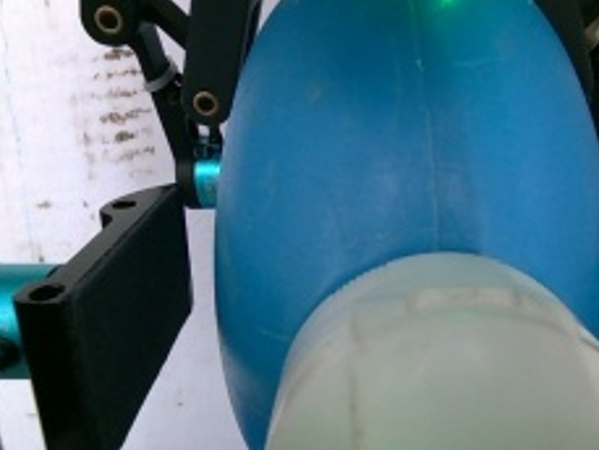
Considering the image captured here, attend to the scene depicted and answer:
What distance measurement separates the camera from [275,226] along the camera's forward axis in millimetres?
69

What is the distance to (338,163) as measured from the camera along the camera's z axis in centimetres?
6.6

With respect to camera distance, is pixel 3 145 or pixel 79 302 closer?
pixel 79 302

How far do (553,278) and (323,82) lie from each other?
1.42 inches

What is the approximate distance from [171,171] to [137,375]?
0.821 ft

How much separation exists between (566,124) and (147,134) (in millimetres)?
285

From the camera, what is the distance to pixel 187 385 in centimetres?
34.5

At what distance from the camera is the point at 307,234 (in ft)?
0.221

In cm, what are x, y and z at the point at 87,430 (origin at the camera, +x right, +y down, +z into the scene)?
(-2.6, 2.6, 7.4)

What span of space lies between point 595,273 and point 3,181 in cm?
33.7

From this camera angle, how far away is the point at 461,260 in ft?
0.200

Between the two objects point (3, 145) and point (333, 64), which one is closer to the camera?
point (333, 64)

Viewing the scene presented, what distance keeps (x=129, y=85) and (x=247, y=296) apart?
10.97 inches

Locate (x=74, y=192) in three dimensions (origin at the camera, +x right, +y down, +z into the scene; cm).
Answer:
(-12.6, -1.9, 33.4)

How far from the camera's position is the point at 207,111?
117 millimetres

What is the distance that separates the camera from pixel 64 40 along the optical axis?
322mm

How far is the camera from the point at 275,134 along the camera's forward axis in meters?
0.070

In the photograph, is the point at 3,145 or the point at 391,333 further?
the point at 3,145

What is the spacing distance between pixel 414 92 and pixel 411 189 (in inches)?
0.44

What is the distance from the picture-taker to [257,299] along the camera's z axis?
2.81 inches

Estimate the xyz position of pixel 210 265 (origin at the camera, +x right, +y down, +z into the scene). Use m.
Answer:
(-0.050, 0.023, 0.333)
